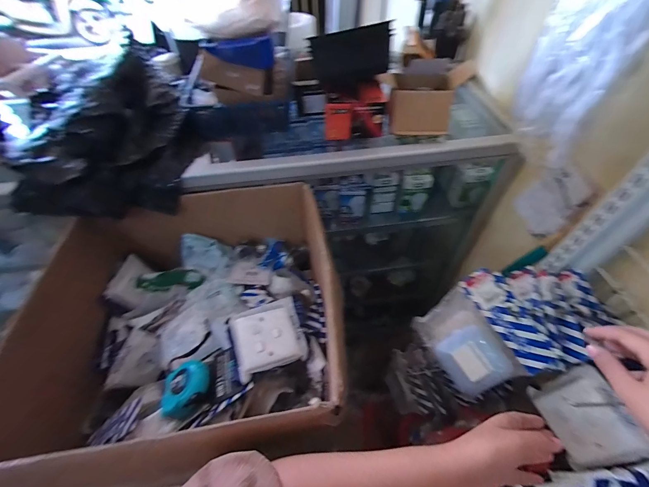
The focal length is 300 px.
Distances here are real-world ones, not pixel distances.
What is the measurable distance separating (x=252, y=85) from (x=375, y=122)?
0.25 metres

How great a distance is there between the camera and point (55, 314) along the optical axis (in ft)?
1.89

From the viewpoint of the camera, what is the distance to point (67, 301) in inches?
22.67

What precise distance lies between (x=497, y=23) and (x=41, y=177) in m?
1.07

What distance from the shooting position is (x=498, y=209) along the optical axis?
2.852 feet

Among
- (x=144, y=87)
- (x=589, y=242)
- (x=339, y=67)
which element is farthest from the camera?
(x=144, y=87)

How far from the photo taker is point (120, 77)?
659mm

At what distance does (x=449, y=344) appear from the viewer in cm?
43.7

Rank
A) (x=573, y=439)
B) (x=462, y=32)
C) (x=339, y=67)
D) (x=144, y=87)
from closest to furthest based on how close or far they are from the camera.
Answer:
(x=573, y=439) → (x=339, y=67) → (x=144, y=87) → (x=462, y=32)

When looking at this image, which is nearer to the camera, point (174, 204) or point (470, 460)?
point (470, 460)

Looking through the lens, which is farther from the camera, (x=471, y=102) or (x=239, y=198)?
(x=471, y=102)

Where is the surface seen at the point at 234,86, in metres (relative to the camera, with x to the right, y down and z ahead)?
(-0.172, -0.299, 0.564)

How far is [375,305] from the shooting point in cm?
130.9

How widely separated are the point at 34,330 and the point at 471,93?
110.6 cm

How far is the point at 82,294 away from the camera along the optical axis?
0.59 meters

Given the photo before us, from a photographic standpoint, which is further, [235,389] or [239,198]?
[239,198]

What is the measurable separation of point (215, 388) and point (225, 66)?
55.0 centimetres

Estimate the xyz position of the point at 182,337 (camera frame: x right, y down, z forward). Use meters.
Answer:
(-0.258, 0.171, 0.541)

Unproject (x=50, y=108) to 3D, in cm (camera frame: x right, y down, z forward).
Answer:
(-57.3, -28.2, 62.0)

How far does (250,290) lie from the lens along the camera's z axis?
62.8 centimetres

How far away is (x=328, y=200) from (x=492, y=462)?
618mm

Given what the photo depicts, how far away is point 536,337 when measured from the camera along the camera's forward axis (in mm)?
415

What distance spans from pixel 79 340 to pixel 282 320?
1.724 ft
